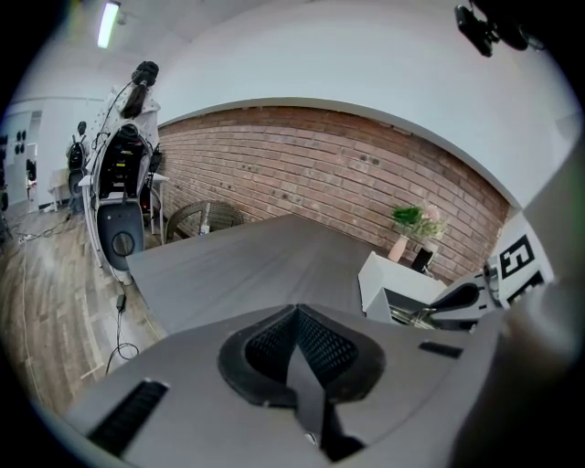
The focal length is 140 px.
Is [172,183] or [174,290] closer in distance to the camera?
[174,290]

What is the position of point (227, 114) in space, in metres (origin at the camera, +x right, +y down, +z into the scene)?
(-0.570, -1.022, 0.885)

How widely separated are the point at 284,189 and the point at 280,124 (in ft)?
1.47

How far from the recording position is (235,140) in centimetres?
91.0

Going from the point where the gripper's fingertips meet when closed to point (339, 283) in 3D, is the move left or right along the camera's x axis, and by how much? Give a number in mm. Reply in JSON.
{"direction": "right", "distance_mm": 100}

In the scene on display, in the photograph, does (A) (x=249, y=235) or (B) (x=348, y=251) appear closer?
(A) (x=249, y=235)

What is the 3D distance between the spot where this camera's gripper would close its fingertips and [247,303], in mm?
126

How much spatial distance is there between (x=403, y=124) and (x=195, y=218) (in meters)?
1.82

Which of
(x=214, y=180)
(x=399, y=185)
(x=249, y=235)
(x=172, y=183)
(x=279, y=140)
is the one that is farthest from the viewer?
(x=172, y=183)

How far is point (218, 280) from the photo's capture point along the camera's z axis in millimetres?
216

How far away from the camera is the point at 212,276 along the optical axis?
0.22 m

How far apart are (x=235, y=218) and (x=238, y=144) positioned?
0.58m

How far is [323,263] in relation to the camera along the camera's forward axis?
0.38 metres

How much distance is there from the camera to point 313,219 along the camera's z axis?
2.744 ft

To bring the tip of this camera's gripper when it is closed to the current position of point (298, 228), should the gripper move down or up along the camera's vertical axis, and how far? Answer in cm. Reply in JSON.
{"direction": "up", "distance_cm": 8.2}

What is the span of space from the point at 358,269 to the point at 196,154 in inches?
65.31

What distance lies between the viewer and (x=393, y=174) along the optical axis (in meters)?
0.62

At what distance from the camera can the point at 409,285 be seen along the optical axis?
29.0 cm

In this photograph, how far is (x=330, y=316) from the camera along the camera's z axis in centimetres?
9.0

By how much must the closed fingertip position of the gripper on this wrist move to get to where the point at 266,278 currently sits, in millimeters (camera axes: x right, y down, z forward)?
(-62, 33, 151)

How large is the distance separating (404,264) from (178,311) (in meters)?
0.84

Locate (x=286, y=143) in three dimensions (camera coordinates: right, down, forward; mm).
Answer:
(-48, -578, 787)

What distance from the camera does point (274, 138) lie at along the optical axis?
80.4 centimetres

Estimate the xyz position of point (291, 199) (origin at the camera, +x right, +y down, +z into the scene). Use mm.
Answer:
(-19, -221, 859)

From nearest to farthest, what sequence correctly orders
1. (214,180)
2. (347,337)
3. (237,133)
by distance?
(347,337)
(237,133)
(214,180)

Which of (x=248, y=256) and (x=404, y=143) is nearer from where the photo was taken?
(x=248, y=256)

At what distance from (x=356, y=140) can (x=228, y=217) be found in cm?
96.0
